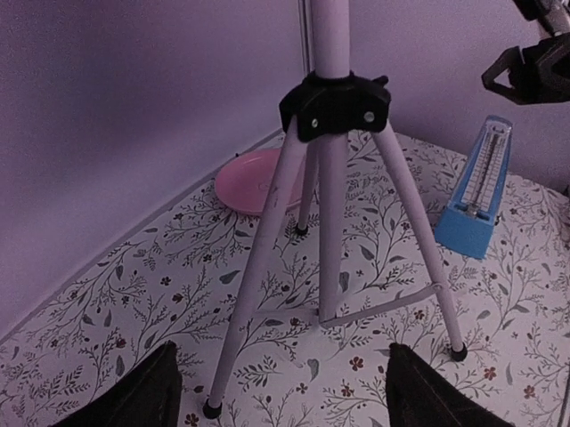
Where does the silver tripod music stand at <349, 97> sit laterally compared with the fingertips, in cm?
3.4 right
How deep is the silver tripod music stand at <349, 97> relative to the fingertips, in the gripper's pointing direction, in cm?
9.6
